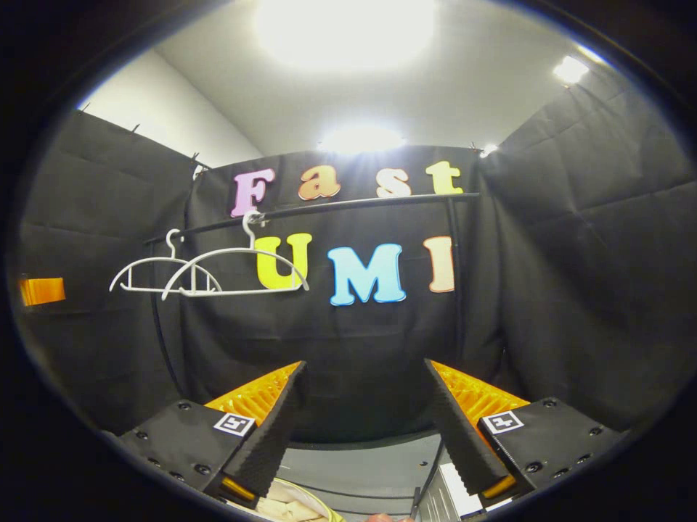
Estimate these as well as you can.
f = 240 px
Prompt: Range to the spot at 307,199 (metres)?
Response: 1.187 m

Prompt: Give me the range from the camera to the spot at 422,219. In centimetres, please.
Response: 109.1 cm

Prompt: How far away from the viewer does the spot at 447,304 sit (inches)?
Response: 39.9 in

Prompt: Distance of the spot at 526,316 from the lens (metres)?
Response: 0.739 m

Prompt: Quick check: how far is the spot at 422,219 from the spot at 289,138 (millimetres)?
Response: 2310 mm

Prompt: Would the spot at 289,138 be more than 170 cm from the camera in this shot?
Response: yep

